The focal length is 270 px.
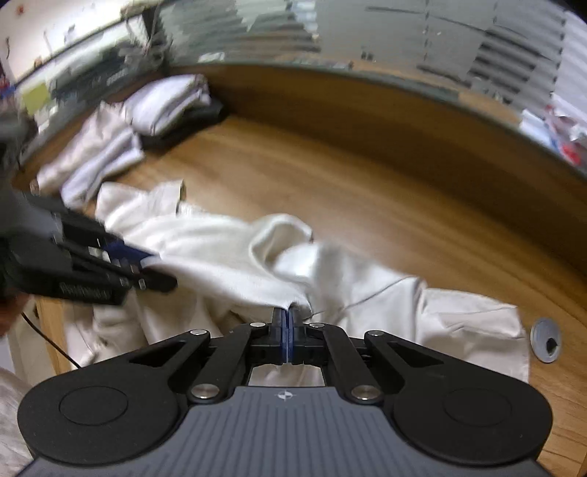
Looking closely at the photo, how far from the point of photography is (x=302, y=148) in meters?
0.480

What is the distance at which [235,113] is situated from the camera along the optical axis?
1.975 ft

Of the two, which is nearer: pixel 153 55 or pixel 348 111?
pixel 348 111

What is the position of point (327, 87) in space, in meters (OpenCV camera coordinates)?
(0.073, -0.267, 0.395)

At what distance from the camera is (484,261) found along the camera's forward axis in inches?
11.75

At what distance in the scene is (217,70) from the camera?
52.3cm

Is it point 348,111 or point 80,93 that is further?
point 80,93

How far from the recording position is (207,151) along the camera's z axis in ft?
1.701

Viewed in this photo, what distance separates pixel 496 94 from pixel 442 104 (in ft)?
0.270

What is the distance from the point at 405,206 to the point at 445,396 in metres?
0.362

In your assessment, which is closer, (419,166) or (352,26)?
(352,26)

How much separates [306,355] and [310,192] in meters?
0.343

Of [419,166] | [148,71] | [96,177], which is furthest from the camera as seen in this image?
[148,71]

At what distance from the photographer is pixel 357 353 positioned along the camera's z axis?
7.5 centimetres

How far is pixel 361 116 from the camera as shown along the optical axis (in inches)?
15.40

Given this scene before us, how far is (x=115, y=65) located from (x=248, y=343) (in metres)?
0.861

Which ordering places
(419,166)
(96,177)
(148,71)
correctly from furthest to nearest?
(148,71), (96,177), (419,166)

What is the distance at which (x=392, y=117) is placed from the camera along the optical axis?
35.4 cm

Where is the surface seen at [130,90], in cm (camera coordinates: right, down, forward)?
(-44.5, -46.5, 61.6)

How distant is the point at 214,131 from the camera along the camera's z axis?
566 millimetres

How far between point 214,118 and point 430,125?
1.533ft

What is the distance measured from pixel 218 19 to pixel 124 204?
441 mm

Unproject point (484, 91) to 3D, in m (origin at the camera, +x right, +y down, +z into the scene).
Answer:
(0.254, -0.201, 0.235)
